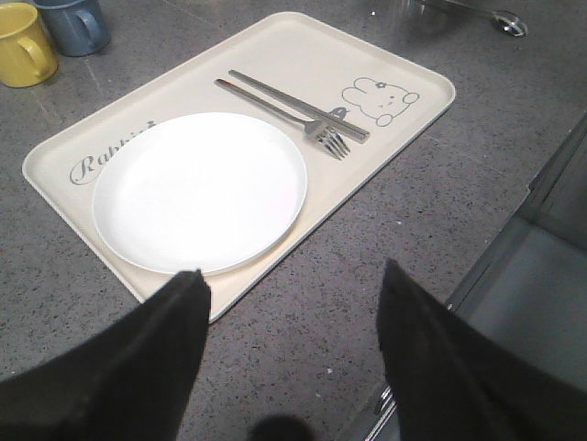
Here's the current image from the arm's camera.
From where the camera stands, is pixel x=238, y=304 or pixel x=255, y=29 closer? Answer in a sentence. That would be pixel x=238, y=304.
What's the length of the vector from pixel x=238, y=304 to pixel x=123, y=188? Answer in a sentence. I get 6.2 inches.
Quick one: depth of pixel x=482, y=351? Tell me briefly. Close to 3.2 inches.
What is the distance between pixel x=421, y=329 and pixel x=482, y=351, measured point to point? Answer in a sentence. That's roughly 0.6 inches.
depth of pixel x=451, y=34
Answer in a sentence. Pixel x=451, y=34 sits about 21.8 inches away.
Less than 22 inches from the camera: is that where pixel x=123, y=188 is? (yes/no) Yes
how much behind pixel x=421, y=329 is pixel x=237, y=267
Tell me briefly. 10.0 inches.
